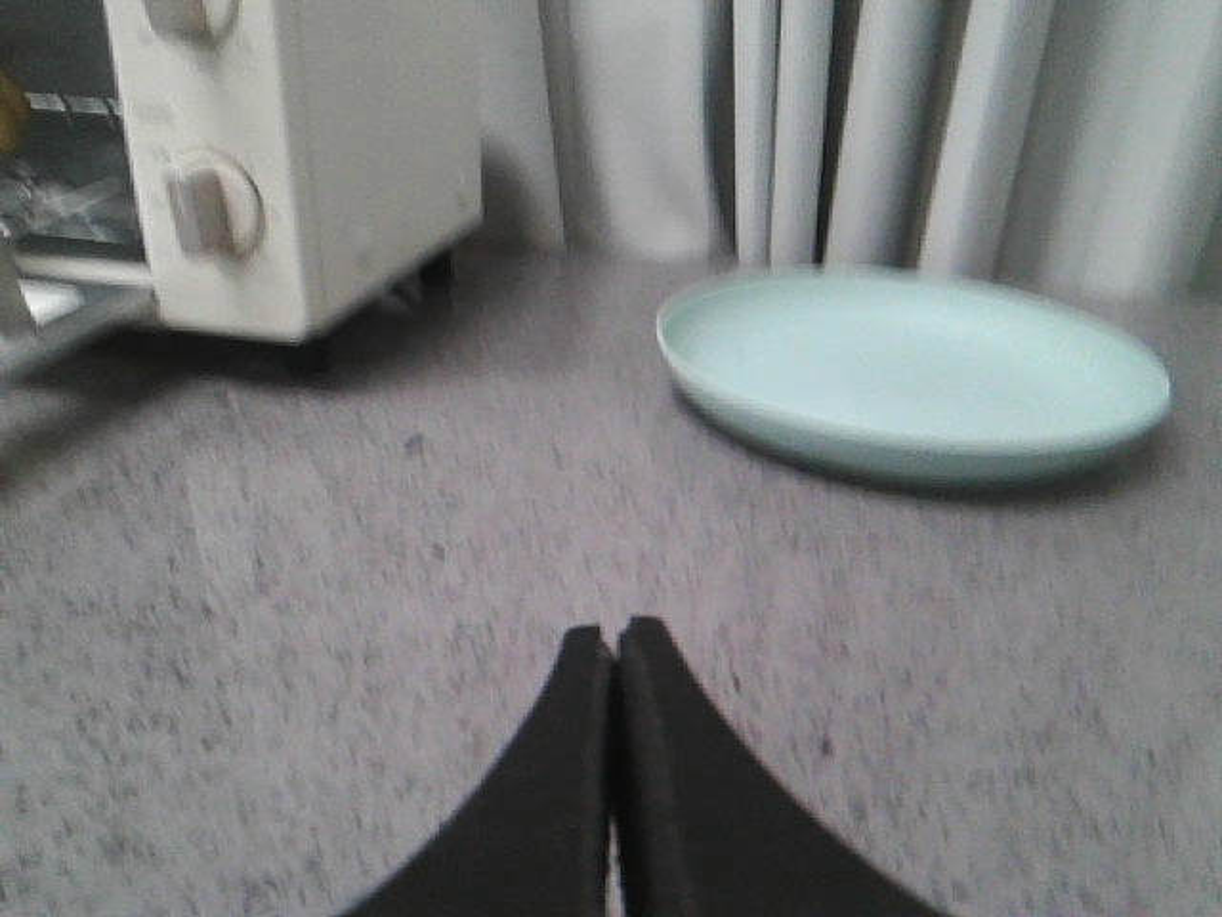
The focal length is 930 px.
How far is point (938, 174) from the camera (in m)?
0.564
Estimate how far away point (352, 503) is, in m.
0.310
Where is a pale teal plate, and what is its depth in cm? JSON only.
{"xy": [875, 373], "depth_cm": 42.0}
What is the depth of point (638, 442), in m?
0.358
